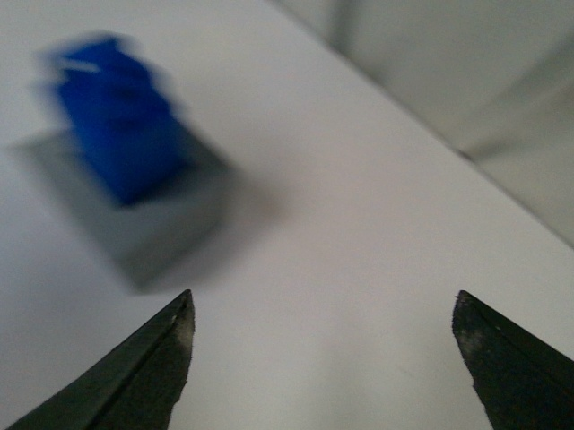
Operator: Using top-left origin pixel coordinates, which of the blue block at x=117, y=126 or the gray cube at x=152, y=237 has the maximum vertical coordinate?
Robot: The gray cube
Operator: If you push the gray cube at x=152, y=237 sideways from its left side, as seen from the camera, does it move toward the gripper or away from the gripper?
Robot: Toward the gripper
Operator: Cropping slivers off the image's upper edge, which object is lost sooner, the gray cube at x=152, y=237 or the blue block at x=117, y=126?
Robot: The blue block
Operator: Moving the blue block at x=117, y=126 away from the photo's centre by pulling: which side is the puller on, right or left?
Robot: Left
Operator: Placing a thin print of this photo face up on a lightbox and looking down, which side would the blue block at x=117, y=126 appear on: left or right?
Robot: Left
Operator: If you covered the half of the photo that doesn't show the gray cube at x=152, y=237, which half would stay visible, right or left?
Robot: Left
